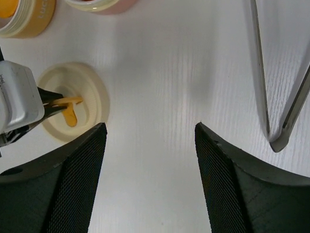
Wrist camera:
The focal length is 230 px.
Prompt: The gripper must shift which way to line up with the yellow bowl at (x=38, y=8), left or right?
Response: left

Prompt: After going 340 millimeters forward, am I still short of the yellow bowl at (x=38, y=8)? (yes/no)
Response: no

